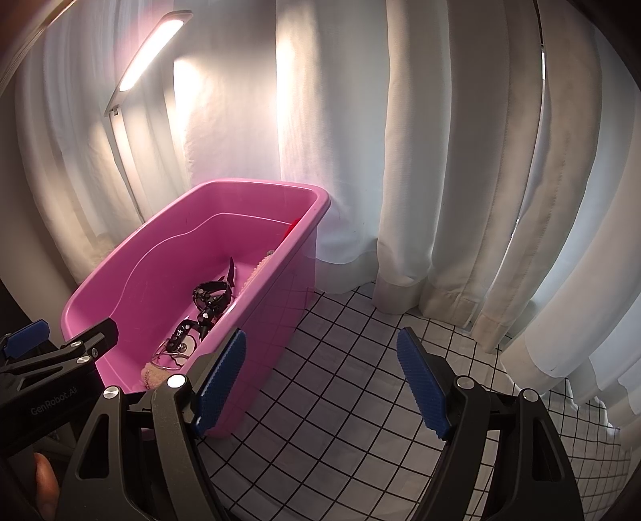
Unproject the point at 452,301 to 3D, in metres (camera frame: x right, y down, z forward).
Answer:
(0.205, 0.043, 0.347)

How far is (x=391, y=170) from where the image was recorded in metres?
0.25

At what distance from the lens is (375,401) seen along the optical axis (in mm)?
299

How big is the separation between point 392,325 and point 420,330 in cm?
4.9

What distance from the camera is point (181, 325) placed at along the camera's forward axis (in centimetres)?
37.6

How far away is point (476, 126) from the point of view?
0.18 meters

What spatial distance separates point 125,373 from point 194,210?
11.66 inches

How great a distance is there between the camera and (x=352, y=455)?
0.25 metres

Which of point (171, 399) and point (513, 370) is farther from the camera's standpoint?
point (513, 370)

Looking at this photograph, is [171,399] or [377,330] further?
[377,330]

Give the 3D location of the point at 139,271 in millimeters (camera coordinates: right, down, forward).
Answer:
(-280, -3, 303)

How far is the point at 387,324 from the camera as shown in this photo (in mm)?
390

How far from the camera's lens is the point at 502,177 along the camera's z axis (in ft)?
0.67

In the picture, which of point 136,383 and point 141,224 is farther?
point 141,224

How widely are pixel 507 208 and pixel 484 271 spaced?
97 mm

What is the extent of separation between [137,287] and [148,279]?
24 mm

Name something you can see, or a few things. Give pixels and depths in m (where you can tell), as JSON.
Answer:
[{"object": "lit desk lamp", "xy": [149, 53]}, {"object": "black grid", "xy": [360, 360], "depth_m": 0.346}, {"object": "pink plastic tub", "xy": [131, 256], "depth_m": 0.285}, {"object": "black studded strap", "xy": [210, 298], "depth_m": 0.377}]

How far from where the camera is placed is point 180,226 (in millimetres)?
363
